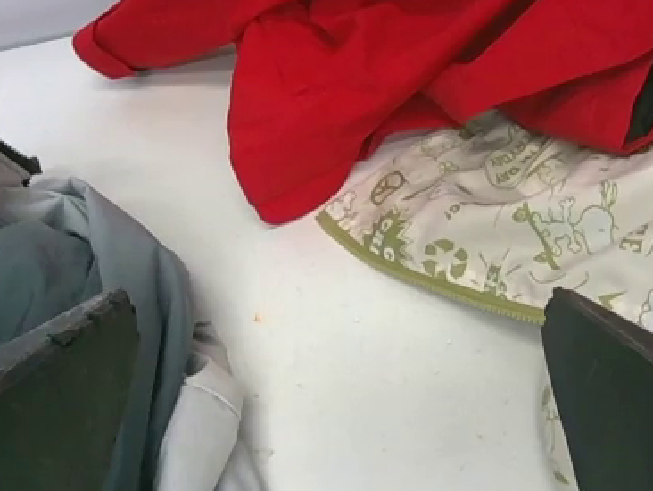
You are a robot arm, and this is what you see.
Where along the depth axis is the surface at <632, 254>, counting from the camera? Use a full sentence.
From where the picture was taken, the surface at <632, 254> is about 13.9 inches away.
From where the camera is, is the surface at <545, 170> the more distant one compared to the surface at <134, 108>? (Y/N)
N
Who is nearer to the camera, the surface at <43, 422> or the surface at <329, 257>? Use a full sentence.
The surface at <43, 422> and the surface at <329, 257> differ in depth, and the closer of them is the surface at <43, 422>.
between the surface at <564, 59> and the surface at <127, 318> which is further from camera
Use a full sentence.
Of the pair the surface at <564, 59> and the surface at <127, 318>, the one farther out is the surface at <564, 59>.
dist the surface at <545, 170> to the surface at <43, 422>? Use a full sentence.
The surface at <43, 422> lies at a distance from the surface at <545, 170> of about 16.7 inches.
